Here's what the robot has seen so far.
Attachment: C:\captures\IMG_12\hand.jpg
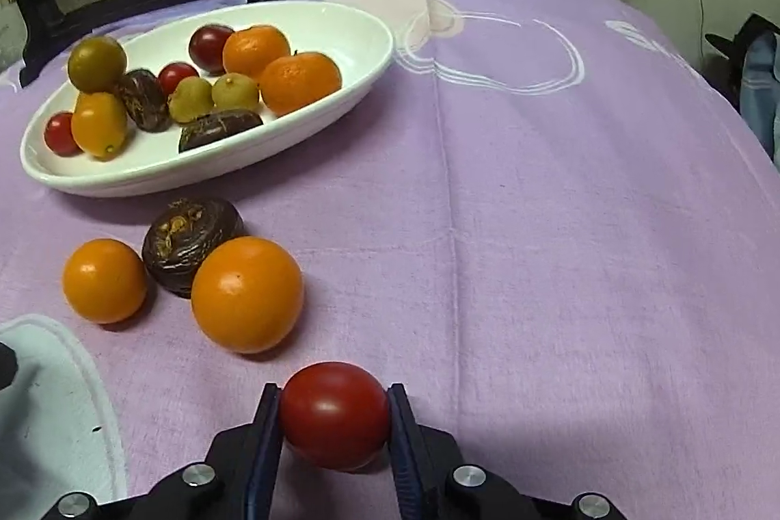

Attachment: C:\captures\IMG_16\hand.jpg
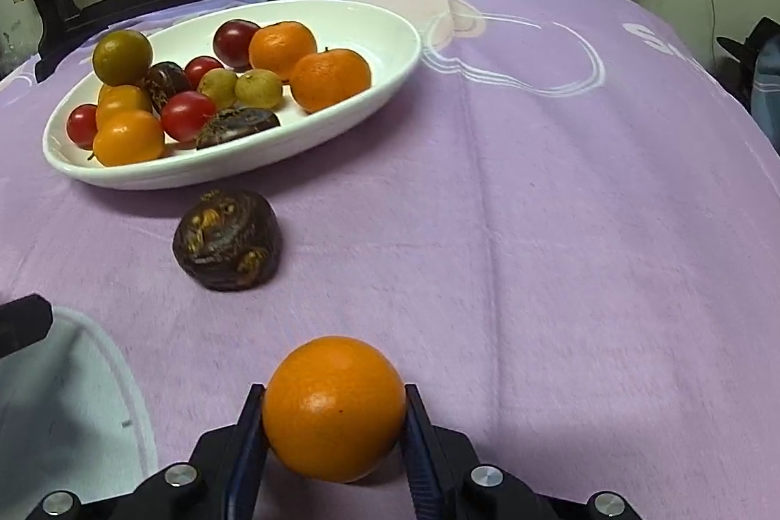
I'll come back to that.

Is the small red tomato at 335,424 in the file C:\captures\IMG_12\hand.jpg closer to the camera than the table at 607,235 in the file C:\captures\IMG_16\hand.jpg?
Yes.

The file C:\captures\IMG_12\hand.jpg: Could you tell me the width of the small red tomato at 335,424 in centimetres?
2.9

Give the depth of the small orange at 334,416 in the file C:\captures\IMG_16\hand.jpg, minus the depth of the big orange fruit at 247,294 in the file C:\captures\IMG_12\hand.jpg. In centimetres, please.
-3.1

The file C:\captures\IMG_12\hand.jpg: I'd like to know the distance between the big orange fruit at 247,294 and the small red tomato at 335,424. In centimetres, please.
4.9

